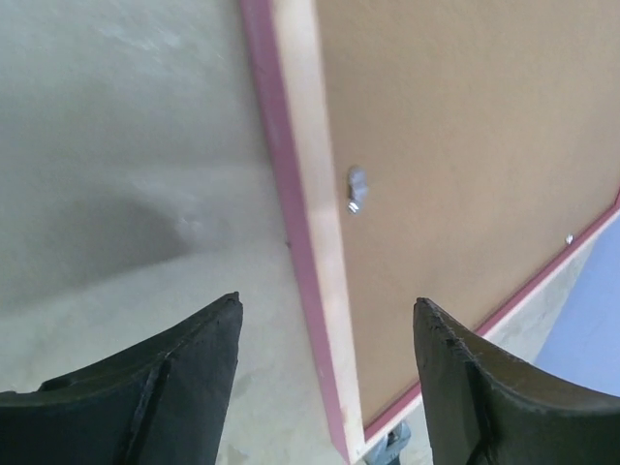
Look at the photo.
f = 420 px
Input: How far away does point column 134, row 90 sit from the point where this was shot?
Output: 0.127 m
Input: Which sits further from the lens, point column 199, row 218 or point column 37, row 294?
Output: Point column 199, row 218
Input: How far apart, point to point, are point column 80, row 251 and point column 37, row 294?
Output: 0.018 m
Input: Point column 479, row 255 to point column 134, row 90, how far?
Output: 0.248 m
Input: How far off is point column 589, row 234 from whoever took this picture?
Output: 0.433 m
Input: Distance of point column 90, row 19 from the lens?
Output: 0.114 m
